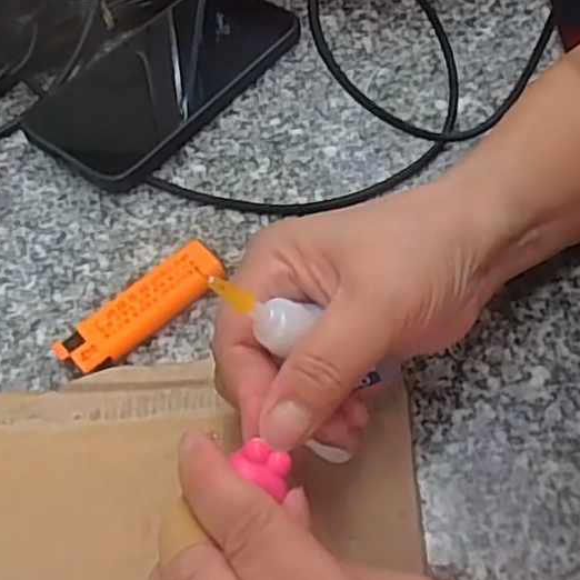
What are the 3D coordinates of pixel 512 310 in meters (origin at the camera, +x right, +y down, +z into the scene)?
(0.101, 0.008, 0.336)

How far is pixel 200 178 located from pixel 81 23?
0.14m

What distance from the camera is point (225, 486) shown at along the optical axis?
21.7cm

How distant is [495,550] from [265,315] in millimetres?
130

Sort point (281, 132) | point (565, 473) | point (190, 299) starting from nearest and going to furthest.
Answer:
1. point (565, 473)
2. point (190, 299)
3. point (281, 132)

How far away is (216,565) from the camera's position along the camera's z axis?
0.691 ft

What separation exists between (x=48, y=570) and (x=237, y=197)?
18.6 centimetres

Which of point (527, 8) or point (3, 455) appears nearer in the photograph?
point (3, 455)

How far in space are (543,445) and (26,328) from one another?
0.769 feet

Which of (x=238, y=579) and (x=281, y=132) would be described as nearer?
(x=238, y=579)

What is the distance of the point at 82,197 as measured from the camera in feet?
1.30

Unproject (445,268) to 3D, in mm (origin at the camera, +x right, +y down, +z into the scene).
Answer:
(53, -8, 251)

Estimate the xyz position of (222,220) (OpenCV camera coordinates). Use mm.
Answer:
(-34, -37, 379)

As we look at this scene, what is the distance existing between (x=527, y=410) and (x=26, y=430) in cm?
20.5

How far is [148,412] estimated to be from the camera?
0.32 meters

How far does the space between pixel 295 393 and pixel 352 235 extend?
0.06 metres

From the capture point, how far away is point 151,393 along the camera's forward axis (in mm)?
326

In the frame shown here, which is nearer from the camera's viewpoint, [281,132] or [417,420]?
[417,420]

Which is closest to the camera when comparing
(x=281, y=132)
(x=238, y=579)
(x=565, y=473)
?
(x=238, y=579)

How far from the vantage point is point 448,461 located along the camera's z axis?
0.31 metres

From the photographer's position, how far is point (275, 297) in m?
0.25

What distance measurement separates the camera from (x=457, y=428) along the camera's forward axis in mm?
313

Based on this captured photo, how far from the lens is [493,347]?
0.33 metres
